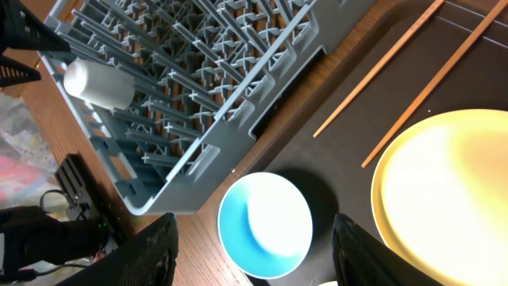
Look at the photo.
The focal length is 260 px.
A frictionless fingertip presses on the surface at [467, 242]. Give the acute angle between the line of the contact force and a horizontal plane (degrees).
88 degrees

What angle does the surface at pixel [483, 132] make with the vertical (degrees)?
71 degrees

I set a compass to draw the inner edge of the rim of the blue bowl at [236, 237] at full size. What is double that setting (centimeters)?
10.8 cm

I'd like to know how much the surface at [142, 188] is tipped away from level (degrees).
87 degrees

